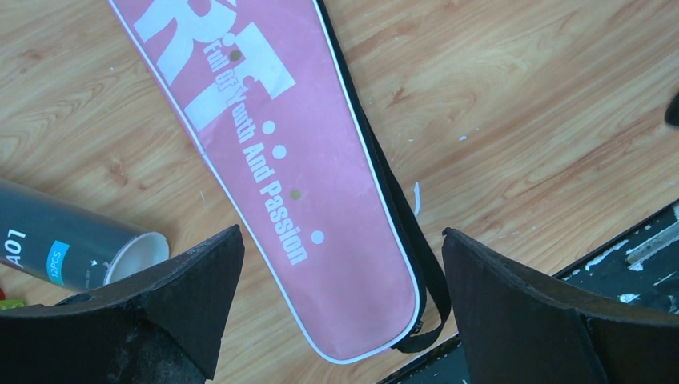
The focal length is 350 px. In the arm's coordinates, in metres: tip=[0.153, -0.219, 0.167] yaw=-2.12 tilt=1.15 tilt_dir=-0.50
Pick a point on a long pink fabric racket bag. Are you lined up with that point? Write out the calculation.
Long pink fabric racket bag: pixel (243, 58)
Going straight down, the gripper lands at: (357, 257)
Offset right in the picture ~ -0.105 m
Offset up in the picture ~ 0.177 m
Picture right, in the arm's axes = (cos(yaw), sin(yaw)) = (cos(-2.12), sin(-2.12)) = (-0.522, -0.853)
Picture up, in the arm's axes = (-sin(yaw), cos(yaw)) = (0.853, -0.522)
Move = offset right * picture right + offset up * picture up = -0.105 * (-0.522, -0.853) + 0.177 * (0.853, -0.522) = (0.206, -0.003) m
New position = tip + move = (0.153, -0.219) + (0.206, -0.003) = (0.359, -0.222) m
Length of the move = sqrt(0.206**2 + (-0.003)**2) = 0.206 m
Lined up (within 0.02 m)? 0.206 >= 0.02, so no
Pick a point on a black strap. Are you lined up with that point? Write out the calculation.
Black strap: pixel (415, 343)
Going straight down, the gripper lands at: (357, 257)
Offset right in the picture ~ 0.043 m
Offset up in the picture ~ -0.063 m
Picture right, in the arm's axes = (cos(yaw), sin(yaw)) = (cos(-2.12), sin(-2.12)) = (-0.522, -0.853)
Picture up, in the arm's axes = (-sin(yaw), cos(yaw)) = (0.853, -0.522)
Move = offset right * picture right + offset up * picture up = 0.043 * (-0.522, -0.853) + (-0.063) * (0.853, -0.522) = (-0.076, -0.004) m
New position = tip + move = (0.153, -0.219) + (-0.076, -0.004) = (0.077, -0.223) m
Length of the move = sqrt((-0.076)**2 + (-0.004)**2) = 0.076 m
Lined up (within 0.02 m)? 0.076 >= 0.02, so no
